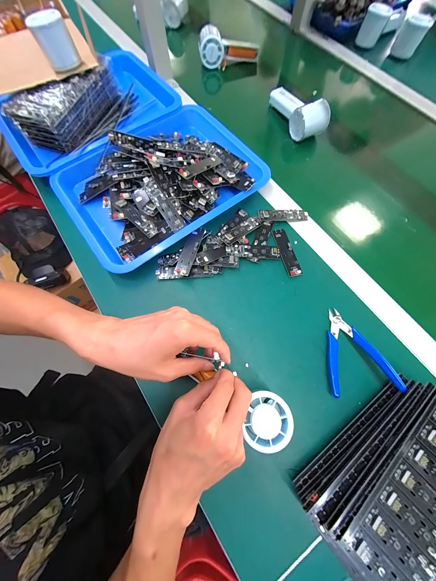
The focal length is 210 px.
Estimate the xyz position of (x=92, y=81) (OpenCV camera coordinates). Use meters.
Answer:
(-0.246, -0.409, 0.404)

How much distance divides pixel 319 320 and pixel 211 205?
0.26 meters

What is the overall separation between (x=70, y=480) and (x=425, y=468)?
0.38 m

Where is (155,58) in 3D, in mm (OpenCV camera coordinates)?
(-136, -499, 445)

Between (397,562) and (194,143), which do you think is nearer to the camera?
(397,562)

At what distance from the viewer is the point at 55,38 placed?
14.04 inches

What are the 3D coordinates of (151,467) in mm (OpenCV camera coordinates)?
(-61, 163, 191)

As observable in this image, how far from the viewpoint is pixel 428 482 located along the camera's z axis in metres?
0.20

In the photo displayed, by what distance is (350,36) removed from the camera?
0.54 metres

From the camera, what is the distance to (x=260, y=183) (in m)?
0.36

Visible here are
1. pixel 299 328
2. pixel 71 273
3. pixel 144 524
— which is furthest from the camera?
pixel 71 273

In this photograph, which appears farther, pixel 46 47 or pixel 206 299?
pixel 46 47

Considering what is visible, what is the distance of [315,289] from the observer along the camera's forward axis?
33.4 cm

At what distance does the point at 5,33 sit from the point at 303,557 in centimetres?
113.1

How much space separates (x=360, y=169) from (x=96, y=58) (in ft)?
3.85

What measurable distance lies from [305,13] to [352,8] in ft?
0.38

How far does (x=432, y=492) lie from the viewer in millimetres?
199

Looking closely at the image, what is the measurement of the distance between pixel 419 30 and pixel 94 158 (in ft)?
2.62

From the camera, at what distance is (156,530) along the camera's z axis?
181 mm

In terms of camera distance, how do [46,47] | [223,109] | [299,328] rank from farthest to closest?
1. [223,109]
2. [46,47]
3. [299,328]

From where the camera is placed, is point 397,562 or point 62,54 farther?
point 62,54

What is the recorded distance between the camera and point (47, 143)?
41.3 centimetres

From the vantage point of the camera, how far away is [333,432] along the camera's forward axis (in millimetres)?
271
